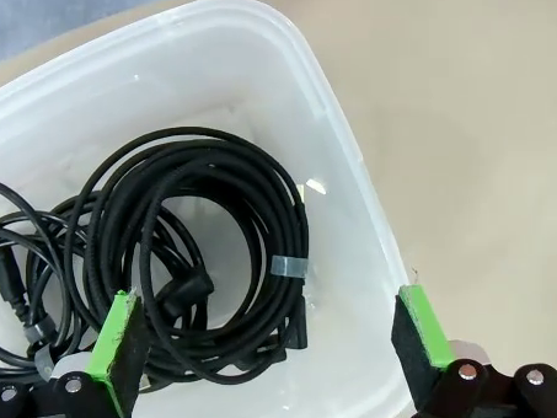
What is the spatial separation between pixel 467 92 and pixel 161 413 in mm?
330

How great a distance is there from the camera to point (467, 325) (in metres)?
0.319

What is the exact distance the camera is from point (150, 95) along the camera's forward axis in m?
0.232

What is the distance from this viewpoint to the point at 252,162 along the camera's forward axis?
0.796ft

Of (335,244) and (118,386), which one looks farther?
(335,244)

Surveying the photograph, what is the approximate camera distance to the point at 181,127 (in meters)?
0.246

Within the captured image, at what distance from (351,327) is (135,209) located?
0.174 metres

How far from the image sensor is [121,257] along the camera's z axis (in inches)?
9.02

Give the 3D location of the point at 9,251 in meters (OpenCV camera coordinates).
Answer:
(-0.175, 0.030, 0.254)

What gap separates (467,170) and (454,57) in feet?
0.275

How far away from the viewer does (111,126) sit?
252 millimetres

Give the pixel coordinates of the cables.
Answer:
(186, 262)

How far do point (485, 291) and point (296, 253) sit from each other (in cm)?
16.9

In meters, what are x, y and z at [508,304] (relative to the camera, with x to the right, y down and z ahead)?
(0.184, 0.078, 0.321)

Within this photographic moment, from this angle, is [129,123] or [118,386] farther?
[129,123]

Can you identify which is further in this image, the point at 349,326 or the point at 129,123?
the point at 349,326

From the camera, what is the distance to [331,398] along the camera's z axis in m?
0.316

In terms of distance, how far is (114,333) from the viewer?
0.117 metres
